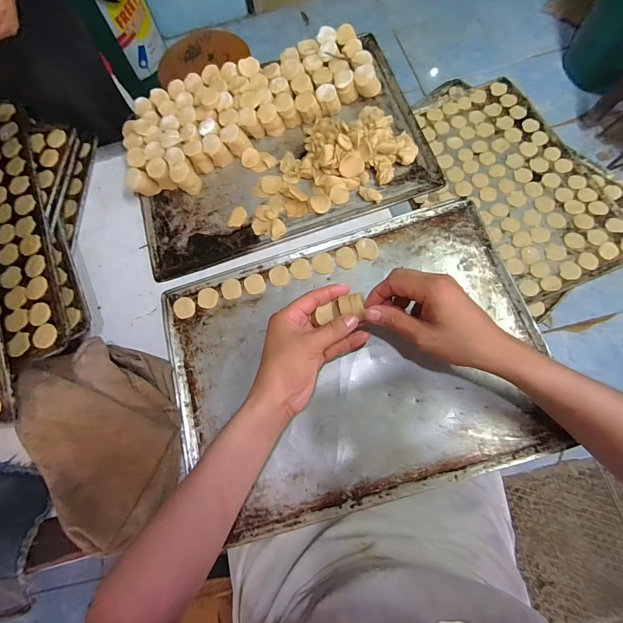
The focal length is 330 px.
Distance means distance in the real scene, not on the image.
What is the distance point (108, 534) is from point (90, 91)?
729 mm

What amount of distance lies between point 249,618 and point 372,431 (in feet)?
1.048

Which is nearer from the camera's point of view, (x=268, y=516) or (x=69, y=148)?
(x=268, y=516)

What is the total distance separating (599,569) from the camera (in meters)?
0.974

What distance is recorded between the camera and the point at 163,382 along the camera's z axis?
433 mm

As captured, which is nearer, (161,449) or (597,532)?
(161,449)

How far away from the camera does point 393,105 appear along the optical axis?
1.761ft

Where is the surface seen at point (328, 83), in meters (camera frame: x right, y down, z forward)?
(0.026, -0.360, 0.522)

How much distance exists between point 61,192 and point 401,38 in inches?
73.41

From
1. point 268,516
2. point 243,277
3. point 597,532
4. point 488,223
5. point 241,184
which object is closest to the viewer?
point 268,516

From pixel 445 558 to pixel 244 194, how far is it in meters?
0.580

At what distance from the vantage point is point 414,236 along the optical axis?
1.499 ft

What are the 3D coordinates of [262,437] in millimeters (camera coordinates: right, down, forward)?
(-48, 123, 323)

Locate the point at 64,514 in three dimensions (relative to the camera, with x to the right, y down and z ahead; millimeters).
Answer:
(-292, 239, 390)

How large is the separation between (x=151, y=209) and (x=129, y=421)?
32.5cm

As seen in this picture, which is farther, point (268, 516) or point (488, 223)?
point (488, 223)

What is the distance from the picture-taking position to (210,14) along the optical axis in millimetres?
1787

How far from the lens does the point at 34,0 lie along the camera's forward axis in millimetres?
513

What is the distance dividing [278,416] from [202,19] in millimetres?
2333

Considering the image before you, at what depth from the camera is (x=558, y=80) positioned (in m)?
1.479

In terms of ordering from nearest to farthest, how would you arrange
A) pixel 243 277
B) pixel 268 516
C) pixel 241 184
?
pixel 268 516 < pixel 243 277 < pixel 241 184

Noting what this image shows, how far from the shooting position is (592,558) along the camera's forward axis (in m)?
0.984

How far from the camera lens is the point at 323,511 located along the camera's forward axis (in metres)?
0.376
